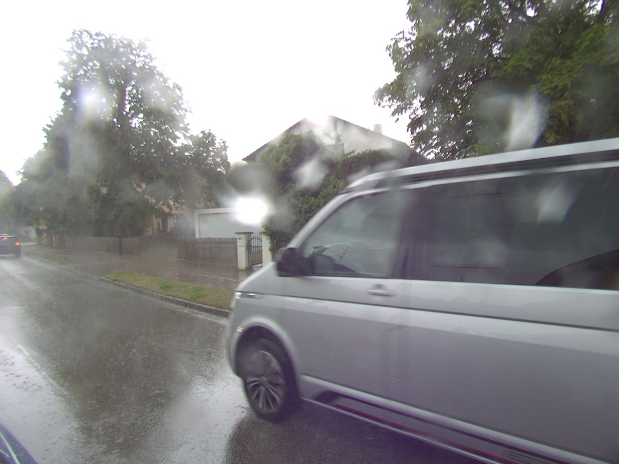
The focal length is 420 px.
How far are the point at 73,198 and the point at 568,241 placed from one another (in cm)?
3677

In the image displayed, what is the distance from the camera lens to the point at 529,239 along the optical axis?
2084mm

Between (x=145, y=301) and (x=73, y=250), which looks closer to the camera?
(x=145, y=301)

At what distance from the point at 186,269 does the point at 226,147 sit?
16.5 m

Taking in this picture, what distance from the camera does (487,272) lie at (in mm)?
2356

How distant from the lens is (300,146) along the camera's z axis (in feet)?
44.3

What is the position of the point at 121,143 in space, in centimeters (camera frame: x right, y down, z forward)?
(-1267, -585, 2920)

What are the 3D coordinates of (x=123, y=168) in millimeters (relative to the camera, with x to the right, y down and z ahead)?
(-13450, -4500, 31322)

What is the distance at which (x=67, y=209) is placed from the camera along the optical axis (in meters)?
32.4

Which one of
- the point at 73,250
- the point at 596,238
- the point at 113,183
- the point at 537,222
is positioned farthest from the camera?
the point at 73,250

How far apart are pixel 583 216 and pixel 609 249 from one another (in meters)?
0.18

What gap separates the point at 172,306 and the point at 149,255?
59.3ft

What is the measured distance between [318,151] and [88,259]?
19697 millimetres

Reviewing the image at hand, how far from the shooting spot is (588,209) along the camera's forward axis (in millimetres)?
1866

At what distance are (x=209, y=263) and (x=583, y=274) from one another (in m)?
16.5

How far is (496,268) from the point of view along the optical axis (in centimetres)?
220

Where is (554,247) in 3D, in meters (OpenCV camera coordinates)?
(1.18, 0.07, 1.94)

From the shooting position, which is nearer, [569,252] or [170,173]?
[569,252]

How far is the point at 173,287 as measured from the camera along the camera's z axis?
11.7m

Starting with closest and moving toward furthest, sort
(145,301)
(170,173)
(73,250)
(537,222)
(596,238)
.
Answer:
(596,238)
(537,222)
(145,301)
(170,173)
(73,250)

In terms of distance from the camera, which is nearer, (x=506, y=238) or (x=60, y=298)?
(x=506, y=238)

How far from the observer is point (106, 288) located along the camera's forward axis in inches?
524

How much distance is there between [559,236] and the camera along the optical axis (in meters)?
1.99
